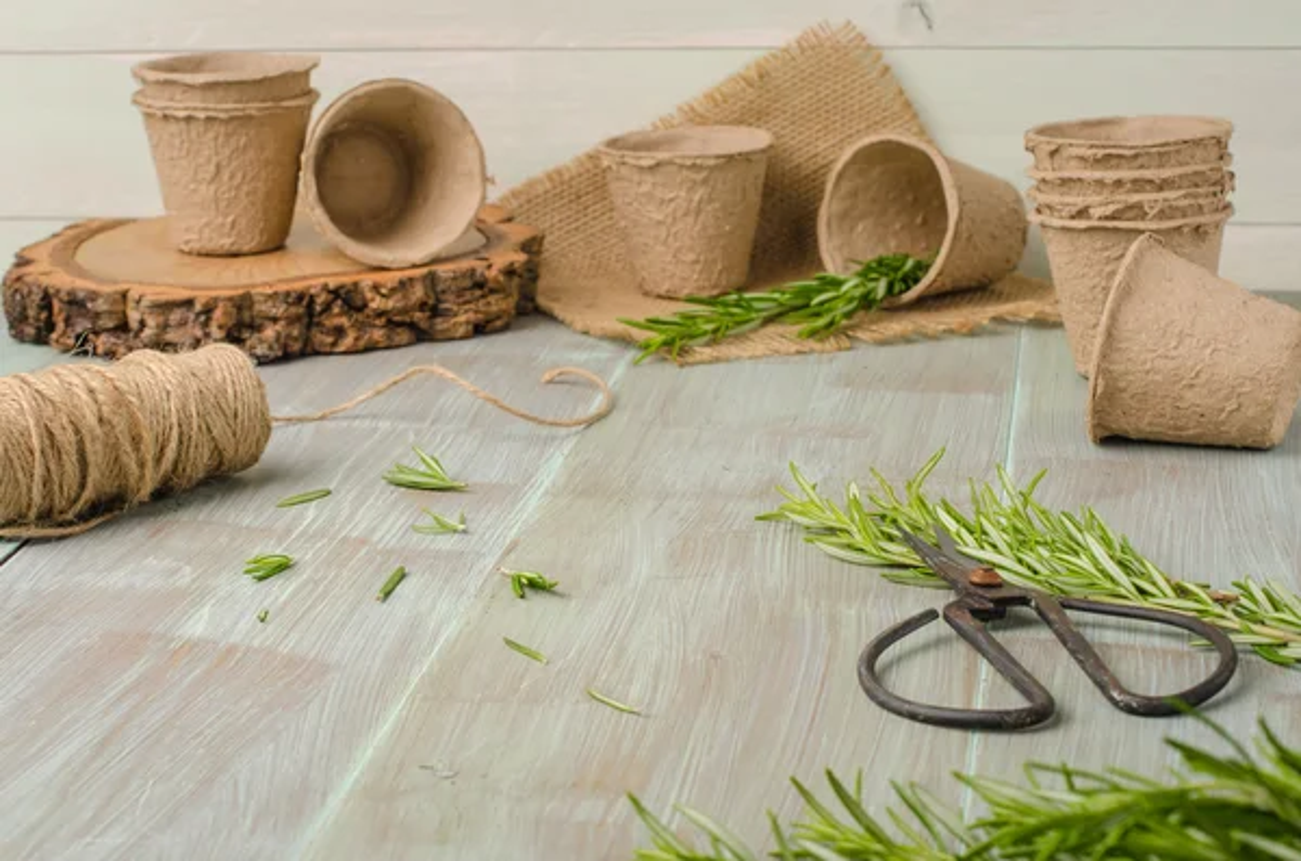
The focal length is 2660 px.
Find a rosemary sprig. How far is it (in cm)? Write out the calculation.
Position in the image: (783, 306)
Edge pixels: (638, 343), (929, 267)
Span in the image = sqrt((929 - 638)^2 + (343 - 267)^2) = 301 px
Physical span ≈ 10.5 cm
Distance = focal length * physical span / span in the image = 2660 * 10.5 / 301 = 92.8 cm
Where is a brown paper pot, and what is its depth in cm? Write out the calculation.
Position in the image: (920, 215)
Edge pixels: (827, 191), (1024, 241)
Span in the image = sqrt((1024 - 827)^2 + (241 - 191)^2) = 203 px
Physical span ≈ 7.5 cm
Distance = focal length * physical span / span in the image = 2660 * 7.5 / 203 = 98.3 cm
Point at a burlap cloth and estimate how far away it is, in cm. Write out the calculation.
Position in the image: (801, 163)
Edge pixels: (523, 220), (1048, 285)
Span in the image = sqrt((1048 - 523)^2 + (285 - 220)^2) = 529 px
Physical span ≈ 20.0 cm
Distance = focal length * physical span / span in the image = 2660 * 20.0 / 529 = 100.6 cm
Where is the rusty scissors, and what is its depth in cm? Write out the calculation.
Position in the image: (1054, 614)
Edge pixels: (877, 636), (1232, 671)
Span in the image = sqrt((1232 - 877)^2 + (671 - 636)^2) = 357 px
Physical span ≈ 8.9 cm
Distance = focal length * physical span / span in the image = 2660 * 8.9 / 357 = 66.3 cm
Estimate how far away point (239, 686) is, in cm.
66.7
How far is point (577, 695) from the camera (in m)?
0.66
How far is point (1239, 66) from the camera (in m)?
0.99
